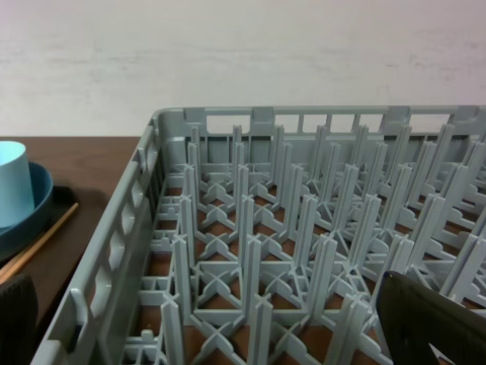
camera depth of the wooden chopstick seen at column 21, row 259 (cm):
33.1
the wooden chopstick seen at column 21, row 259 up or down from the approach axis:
down
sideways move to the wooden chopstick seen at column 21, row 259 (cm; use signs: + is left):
19.3
